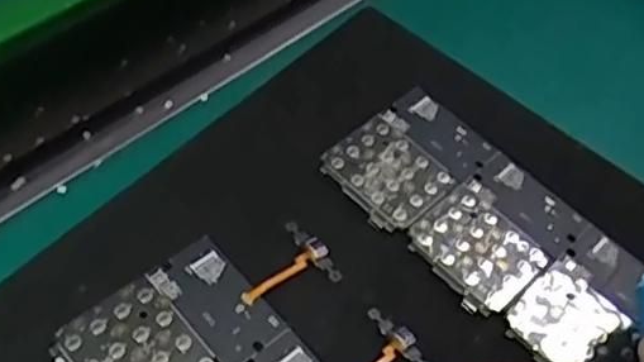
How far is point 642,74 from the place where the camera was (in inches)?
21.51

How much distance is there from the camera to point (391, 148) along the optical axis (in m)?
0.38

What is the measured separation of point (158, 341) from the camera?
0.989 feet

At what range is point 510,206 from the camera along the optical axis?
369 mm

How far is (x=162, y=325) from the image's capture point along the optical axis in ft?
1.00

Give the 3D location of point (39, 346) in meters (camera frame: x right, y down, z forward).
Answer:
(-0.110, 0.064, 0.296)

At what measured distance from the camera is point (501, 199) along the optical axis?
1.215 feet

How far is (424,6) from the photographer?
602 mm

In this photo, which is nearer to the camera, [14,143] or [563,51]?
[14,143]

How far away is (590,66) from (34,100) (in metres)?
0.39

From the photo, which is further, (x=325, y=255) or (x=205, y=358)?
(x=325, y=255)

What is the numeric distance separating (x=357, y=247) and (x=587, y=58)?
0.985 feet

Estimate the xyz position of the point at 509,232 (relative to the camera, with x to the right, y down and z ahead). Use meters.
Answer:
(0.086, 0.024, 0.359)

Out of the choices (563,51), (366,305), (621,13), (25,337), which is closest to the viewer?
(25,337)

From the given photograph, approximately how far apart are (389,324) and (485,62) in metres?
0.34

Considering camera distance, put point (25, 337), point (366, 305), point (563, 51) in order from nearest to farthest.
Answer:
1. point (25, 337)
2. point (366, 305)
3. point (563, 51)

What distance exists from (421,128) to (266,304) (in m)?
0.13

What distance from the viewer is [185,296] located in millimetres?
315

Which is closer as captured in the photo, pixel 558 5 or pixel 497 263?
pixel 497 263

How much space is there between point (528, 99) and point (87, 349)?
439mm

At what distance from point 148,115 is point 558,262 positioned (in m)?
0.21

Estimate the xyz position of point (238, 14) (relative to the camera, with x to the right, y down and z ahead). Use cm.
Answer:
(-4.7, -9.4, 43.7)

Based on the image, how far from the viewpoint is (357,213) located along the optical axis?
1.176 ft
